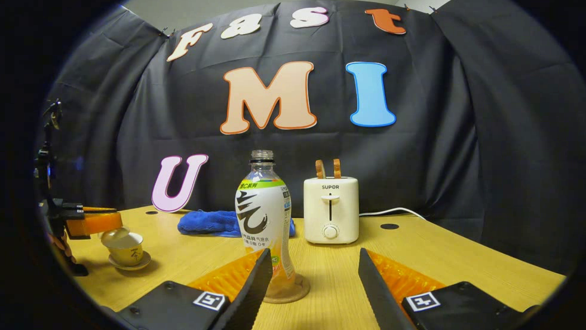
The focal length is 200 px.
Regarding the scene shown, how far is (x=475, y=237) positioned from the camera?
15.60 inches

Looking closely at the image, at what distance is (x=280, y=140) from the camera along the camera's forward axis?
695 millimetres

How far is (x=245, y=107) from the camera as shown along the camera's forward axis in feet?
2.407

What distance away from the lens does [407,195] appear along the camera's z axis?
1.899 feet

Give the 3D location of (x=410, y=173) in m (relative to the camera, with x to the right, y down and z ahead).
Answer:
(0.401, 0.033, 0.570)

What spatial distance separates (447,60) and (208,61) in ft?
3.741

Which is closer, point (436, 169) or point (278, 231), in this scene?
point (278, 231)

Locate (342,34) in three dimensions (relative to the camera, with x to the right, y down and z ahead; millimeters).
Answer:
(195, -675, 658)

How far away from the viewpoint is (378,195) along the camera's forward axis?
0.609 meters

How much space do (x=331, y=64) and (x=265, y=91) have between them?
291 mm

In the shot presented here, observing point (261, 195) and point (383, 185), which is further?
point (383, 185)

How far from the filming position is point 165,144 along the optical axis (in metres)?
0.815

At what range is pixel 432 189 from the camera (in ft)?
1.776

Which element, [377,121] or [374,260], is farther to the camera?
[377,121]

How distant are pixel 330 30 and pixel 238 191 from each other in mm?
905

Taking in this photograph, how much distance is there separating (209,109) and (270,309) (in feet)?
2.722

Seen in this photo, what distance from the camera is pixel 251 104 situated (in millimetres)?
723

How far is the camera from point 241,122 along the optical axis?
727mm

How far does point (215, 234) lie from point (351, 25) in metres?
1.085

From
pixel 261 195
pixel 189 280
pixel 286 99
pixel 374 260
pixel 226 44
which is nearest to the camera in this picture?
pixel 374 260

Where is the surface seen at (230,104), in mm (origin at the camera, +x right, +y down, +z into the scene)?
(-268, -286, 743)

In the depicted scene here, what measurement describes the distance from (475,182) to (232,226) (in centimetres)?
82.6

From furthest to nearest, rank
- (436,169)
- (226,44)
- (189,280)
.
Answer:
(226,44) > (436,169) > (189,280)
